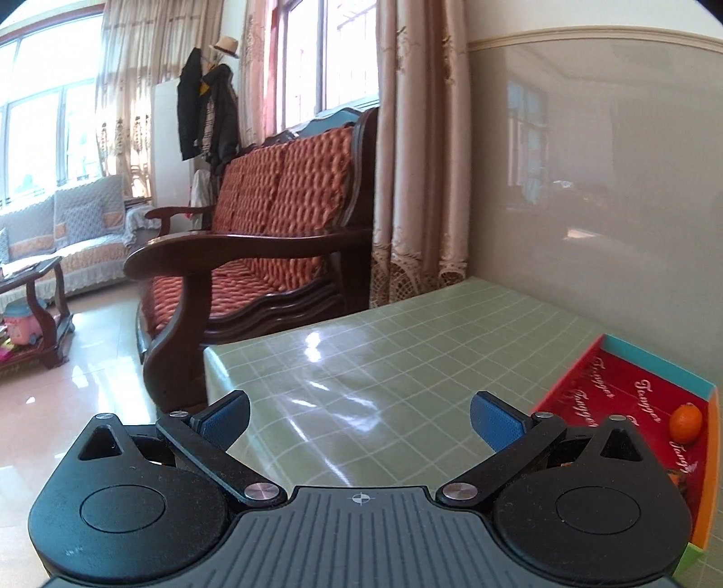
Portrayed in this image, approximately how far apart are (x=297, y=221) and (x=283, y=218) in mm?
123

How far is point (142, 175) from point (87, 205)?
0.72m

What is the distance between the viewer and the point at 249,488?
0.199 ft

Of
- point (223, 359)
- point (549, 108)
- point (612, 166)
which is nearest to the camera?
point (223, 359)

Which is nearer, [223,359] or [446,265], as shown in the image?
[223,359]

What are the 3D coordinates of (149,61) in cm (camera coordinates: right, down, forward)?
(-215.0, -256.1, 219.5)

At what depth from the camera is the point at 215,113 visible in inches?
68.59

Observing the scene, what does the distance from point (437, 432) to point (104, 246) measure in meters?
2.61

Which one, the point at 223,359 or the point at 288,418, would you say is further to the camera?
the point at 223,359

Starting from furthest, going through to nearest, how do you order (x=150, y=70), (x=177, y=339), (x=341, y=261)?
1. (x=150, y=70)
2. (x=341, y=261)
3. (x=177, y=339)

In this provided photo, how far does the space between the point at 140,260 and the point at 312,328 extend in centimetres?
36.0

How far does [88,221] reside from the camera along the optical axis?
6.918 feet

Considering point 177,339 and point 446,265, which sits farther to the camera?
point 446,265

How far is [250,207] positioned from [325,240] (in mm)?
803

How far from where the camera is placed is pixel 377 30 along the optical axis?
0.61m

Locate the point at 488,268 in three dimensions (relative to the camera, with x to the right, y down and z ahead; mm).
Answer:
(280, -95, 698)

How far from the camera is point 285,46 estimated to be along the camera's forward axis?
142.7 cm

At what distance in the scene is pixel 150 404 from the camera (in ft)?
3.19

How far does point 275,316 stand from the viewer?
0.78 m

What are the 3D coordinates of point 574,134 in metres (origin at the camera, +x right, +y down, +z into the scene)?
(0.390, -0.324, 0.460)

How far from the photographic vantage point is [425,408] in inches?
12.05

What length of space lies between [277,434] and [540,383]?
28.3 cm

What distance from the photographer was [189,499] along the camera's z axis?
53 millimetres
